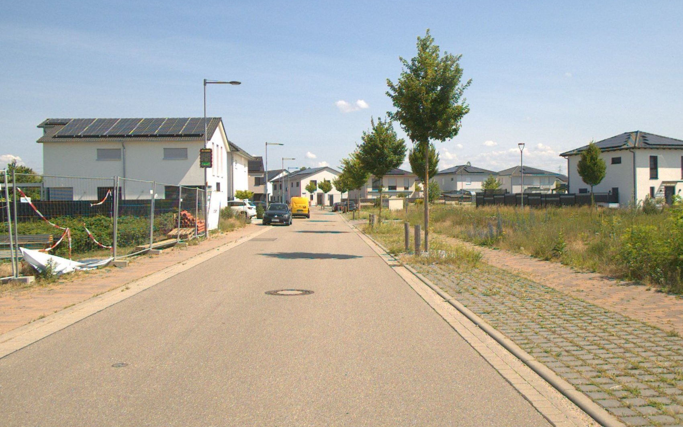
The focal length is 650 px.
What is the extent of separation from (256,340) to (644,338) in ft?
13.9

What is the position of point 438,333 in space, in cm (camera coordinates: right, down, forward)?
(115, 136, 769)

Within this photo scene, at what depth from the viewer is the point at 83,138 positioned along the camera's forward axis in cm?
4484

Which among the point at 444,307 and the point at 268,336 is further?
the point at 444,307

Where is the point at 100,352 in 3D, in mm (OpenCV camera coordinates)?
(-2415, 1331, 6578)

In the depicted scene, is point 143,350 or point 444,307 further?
point 444,307

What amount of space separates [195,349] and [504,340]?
3.38m

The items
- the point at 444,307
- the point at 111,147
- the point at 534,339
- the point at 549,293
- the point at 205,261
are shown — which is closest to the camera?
the point at 534,339

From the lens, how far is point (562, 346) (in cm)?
668

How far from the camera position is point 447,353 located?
672 centimetres

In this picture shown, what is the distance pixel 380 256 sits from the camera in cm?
1891

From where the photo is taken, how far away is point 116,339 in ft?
24.2

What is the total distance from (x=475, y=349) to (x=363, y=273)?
737 cm

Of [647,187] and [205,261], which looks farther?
[647,187]

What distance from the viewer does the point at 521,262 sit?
1517 centimetres

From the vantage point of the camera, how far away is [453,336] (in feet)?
24.9

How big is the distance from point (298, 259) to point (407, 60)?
6365 millimetres

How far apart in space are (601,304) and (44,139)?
43081mm

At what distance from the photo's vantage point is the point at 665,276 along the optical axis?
10778mm

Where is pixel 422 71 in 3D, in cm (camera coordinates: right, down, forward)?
(226, -380, 1808)

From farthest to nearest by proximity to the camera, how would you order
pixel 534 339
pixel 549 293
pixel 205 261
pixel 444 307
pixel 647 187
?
1. pixel 647 187
2. pixel 205 261
3. pixel 549 293
4. pixel 444 307
5. pixel 534 339

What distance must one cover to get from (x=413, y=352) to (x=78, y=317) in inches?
182

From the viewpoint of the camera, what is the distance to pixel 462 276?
13.2 meters
